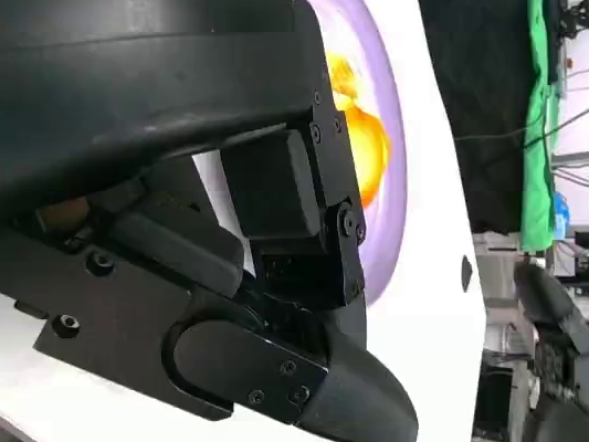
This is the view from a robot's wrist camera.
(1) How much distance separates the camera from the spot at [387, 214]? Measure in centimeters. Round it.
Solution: Around 32 centimeters
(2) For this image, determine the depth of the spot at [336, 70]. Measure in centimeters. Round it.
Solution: Around 26 centimeters
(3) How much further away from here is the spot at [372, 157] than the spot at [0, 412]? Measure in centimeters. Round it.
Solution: Around 16 centimeters
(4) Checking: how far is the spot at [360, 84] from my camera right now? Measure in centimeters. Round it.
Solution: Around 31 centimeters
